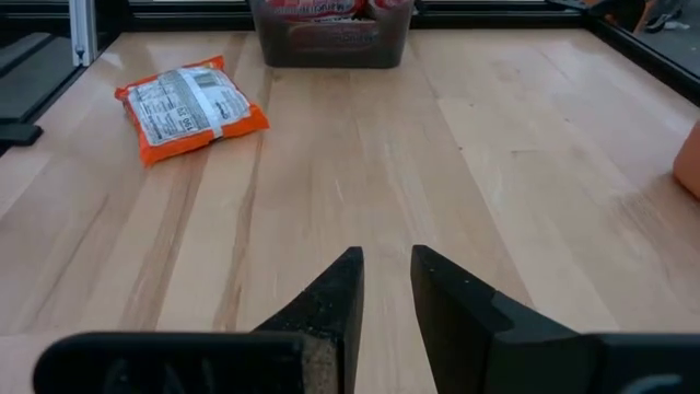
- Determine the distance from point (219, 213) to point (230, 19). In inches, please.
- Straight line: 14.8 in.
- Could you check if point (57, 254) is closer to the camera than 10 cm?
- no
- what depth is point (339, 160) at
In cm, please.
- Roughly 31.6 cm from the viewpoint.
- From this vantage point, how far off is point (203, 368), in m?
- I'd say 0.035 m.
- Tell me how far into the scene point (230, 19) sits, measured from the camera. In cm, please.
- I'd say 51.3 cm.
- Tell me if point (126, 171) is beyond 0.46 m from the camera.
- no
